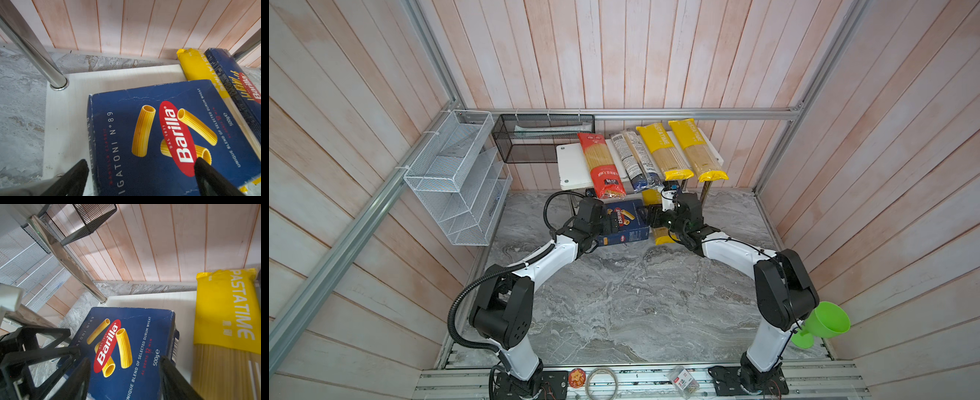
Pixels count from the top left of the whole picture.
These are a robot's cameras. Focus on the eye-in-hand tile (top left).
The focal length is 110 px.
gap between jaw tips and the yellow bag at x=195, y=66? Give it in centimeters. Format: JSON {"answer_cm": 26.2}
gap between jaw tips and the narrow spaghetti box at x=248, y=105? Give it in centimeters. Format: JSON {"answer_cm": 28.8}
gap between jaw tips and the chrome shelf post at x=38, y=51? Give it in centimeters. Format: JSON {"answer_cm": 17.7}
